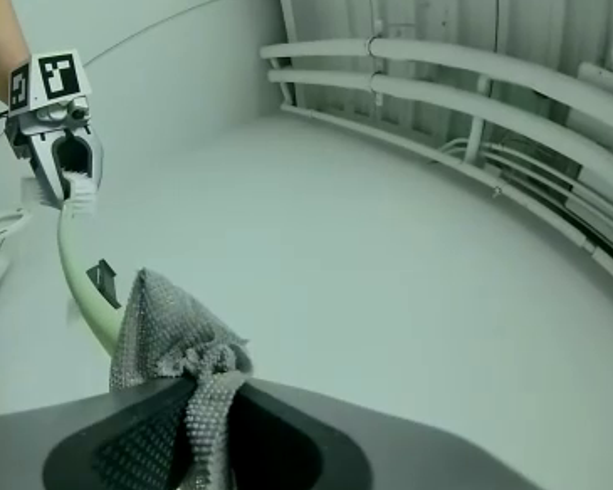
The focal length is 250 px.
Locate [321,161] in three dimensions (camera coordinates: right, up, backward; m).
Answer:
(0.086, 0.417, -1.291)

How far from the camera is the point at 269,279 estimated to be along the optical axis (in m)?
0.78

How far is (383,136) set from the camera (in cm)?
131.4

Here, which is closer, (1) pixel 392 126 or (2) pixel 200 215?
(2) pixel 200 215

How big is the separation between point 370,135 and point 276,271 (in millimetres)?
1001

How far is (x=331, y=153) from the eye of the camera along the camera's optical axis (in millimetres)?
1355

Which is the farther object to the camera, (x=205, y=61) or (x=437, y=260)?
(x=205, y=61)

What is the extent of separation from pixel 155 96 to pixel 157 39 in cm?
36.3

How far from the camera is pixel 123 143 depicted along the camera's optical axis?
1272mm

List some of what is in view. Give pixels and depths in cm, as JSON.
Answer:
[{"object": "grey cloth", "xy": [177, 366], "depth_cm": 8.9}]

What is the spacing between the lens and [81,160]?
9.86 inches

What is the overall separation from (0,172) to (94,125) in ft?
2.25

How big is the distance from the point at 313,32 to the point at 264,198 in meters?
1.48

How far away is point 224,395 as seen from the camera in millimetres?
84

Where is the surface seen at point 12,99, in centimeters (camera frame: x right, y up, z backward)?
(-31.5, 18.2, -14.0)

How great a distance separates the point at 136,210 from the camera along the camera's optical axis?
3.547ft

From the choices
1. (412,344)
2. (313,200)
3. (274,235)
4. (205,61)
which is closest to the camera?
(412,344)

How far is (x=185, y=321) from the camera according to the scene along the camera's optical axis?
3.89 inches
